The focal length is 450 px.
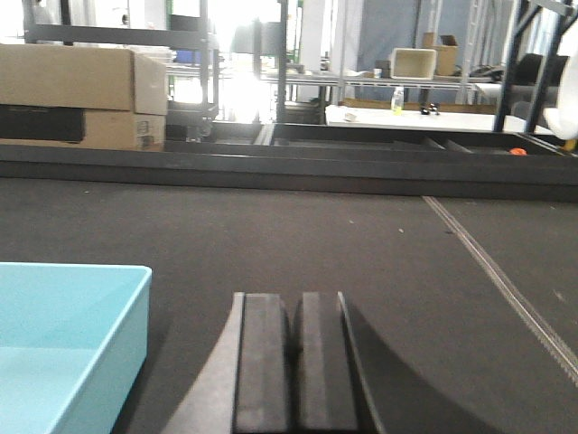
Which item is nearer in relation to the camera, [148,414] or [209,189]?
[148,414]

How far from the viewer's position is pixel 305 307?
0.340 ft

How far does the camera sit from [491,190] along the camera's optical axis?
41.20 inches

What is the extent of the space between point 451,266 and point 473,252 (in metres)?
0.078

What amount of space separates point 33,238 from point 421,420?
32.04 inches

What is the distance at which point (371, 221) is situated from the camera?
0.875 meters

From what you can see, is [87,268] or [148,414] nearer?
[148,414]

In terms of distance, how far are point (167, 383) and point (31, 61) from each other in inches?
32.65

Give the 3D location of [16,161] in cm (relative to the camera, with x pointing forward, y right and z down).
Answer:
(99.2, -59.8, -9.0)

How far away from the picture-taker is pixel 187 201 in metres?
0.944

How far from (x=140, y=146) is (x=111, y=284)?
2.203 ft

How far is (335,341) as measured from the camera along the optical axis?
93 millimetres

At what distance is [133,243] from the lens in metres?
0.745

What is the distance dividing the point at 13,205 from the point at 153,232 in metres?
0.305

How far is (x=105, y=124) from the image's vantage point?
1.006 meters

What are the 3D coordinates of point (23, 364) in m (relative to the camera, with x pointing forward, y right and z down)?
(0.469, -0.275, 0.169)

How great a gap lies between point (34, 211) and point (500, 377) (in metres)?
0.815

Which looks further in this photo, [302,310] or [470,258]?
[470,258]

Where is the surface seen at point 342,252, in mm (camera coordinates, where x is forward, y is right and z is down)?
(740, 90, 84)

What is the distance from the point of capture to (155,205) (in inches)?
35.78

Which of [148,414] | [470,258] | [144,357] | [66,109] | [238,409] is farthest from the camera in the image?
[66,109]

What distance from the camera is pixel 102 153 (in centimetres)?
99.4

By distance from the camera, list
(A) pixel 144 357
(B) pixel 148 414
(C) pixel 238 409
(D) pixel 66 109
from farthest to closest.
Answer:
(D) pixel 66 109 > (A) pixel 144 357 > (B) pixel 148 414 > (C) pixel 238 409
